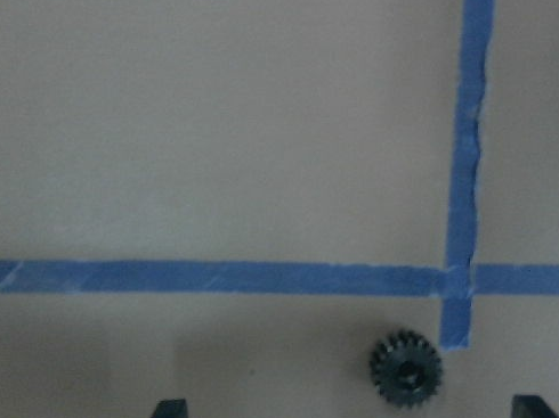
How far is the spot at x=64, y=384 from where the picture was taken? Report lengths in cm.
16.9 centimeters

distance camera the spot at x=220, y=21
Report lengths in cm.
16.3 centimeters

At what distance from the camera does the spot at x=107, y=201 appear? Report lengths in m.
0.166 meters

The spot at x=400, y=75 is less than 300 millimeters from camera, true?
Yes

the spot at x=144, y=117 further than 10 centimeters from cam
Yes

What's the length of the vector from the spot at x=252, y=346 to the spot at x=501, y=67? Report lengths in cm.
11.8 centimeters

